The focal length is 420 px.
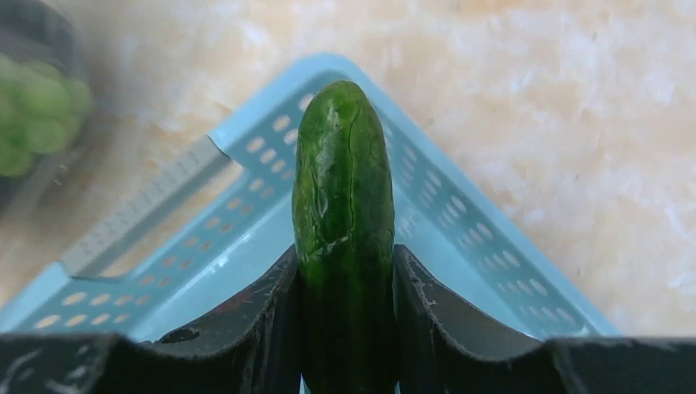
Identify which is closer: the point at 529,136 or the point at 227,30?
the point at 529,136

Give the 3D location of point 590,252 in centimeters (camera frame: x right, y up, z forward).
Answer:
(13.5, -3.1, 22.8)

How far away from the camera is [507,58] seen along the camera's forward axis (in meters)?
0.26

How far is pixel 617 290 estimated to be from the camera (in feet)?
0.73

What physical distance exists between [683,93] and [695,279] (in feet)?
0.35

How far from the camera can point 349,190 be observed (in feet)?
0.35

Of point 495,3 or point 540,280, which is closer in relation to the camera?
point 540,280

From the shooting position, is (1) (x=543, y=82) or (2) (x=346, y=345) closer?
(2) (x=346, y=345)

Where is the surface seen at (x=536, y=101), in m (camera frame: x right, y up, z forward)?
(0.114, 0.058, 0.250)

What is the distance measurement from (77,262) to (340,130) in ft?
0.45

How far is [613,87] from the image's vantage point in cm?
24.6

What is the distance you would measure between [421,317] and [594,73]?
0.23 m

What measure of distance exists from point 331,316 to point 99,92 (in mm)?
263

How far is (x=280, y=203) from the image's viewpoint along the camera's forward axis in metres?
0.25

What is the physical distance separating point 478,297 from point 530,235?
46 millimetres

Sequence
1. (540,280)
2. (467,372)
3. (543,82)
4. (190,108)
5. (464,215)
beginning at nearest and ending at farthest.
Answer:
1. (467,372)
2. (540,280)
3. (464,215)
4. (543,82)
5. (190,108)

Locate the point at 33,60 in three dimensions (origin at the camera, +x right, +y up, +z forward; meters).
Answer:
(-0.172, 0.075, 0.236)

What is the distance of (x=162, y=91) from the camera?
283 millimetres

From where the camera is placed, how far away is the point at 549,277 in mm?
148

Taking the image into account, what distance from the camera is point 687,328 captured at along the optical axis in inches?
8.46

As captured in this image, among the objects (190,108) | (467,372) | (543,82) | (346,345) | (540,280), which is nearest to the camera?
(467,372)

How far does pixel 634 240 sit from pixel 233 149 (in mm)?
217

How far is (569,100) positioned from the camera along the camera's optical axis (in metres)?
0.25
